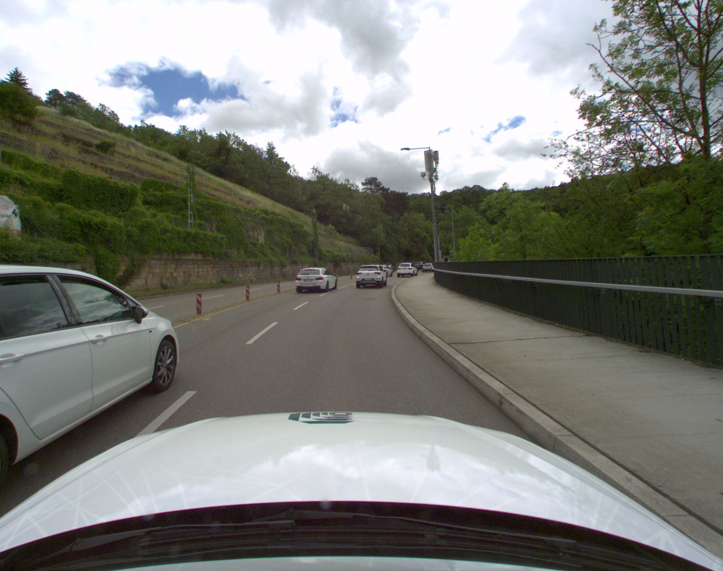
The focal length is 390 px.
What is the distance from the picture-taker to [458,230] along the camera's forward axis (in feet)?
214

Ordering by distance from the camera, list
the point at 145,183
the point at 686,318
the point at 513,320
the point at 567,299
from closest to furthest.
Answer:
the point at 686,318
the point at 567,299
the point at 513,320
the point at 145,183

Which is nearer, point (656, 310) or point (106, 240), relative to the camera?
point (656, 310)

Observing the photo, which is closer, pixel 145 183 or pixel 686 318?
pixel 686 318

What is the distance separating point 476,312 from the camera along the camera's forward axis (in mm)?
10480

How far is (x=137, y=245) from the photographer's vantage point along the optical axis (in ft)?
68.0

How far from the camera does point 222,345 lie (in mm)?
7439

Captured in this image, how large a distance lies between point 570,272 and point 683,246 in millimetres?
1694

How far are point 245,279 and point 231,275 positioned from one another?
2.54m

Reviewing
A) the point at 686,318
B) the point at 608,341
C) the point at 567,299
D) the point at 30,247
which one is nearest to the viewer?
the point at 686,318

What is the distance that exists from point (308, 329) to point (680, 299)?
22.2 ft

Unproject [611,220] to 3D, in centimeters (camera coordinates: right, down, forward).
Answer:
(683, -182, 1172)

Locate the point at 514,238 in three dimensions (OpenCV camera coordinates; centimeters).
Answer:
(524, -166, 1444)

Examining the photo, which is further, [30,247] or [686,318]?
[30,247]

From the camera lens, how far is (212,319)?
11.0 meters

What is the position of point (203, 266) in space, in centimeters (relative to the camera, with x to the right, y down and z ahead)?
(-1136, -129, 2662)

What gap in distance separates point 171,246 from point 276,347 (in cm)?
1938

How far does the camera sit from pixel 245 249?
3646cm

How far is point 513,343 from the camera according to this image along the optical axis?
673 cm

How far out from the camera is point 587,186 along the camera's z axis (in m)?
11.8

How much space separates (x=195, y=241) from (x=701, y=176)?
25.7 m

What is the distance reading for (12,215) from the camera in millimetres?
13399

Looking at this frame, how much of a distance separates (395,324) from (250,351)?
4.43 metres
